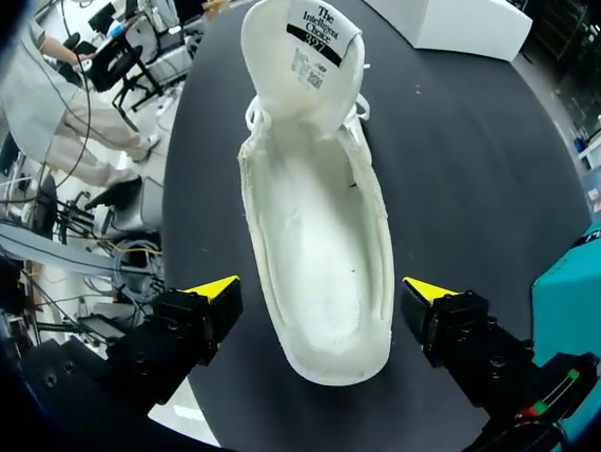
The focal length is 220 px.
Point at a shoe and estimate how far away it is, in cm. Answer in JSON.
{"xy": [310, 185], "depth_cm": 20.2}
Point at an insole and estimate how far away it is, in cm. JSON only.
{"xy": [312, 212], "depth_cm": 19.7}
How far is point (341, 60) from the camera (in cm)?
8.9
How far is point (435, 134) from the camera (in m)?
0.234
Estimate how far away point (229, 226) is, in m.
0.209
